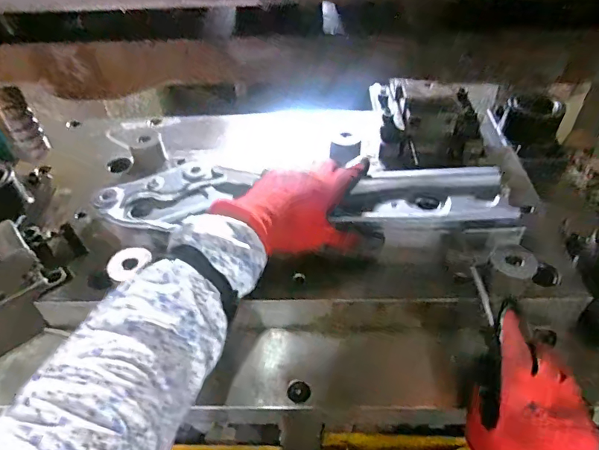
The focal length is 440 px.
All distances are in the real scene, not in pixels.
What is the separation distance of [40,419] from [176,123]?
583 millimetres

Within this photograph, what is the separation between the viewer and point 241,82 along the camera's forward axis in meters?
0.257

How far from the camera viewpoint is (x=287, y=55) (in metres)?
0.253

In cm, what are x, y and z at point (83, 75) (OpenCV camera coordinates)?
(-12.6, -8.7, 26.0)

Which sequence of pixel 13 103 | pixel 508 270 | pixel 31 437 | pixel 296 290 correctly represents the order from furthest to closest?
pixel 296 290 > pixel 508 270 > pixel 13 103 > pixel 31 437

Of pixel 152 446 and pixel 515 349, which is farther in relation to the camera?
pixel 515 349

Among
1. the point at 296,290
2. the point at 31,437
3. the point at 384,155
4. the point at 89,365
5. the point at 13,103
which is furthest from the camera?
the point at 384,155

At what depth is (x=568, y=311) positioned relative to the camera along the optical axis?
43.4cm

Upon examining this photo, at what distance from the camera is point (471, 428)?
1.209 ft

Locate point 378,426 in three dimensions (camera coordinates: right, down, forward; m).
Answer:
(0.095, 0.241, 0.532)

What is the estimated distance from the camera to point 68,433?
0.222 m

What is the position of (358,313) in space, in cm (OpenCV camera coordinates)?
(5.9, 8.9, 44.6)

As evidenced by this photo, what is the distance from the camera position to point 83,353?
0.256 meters

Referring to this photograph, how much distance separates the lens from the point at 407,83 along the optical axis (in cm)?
58.3

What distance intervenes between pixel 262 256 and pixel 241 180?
0.582 feet

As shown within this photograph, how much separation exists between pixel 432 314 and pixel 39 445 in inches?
16.09

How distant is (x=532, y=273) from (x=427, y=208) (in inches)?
4.53

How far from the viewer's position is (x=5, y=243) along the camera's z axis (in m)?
0.432

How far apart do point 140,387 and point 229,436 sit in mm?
318

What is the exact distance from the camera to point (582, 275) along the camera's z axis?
17.26 inches

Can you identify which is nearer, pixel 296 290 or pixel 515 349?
pixel 515 349

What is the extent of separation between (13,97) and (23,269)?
20.2 centimetres

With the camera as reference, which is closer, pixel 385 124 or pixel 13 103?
pixel 13 103
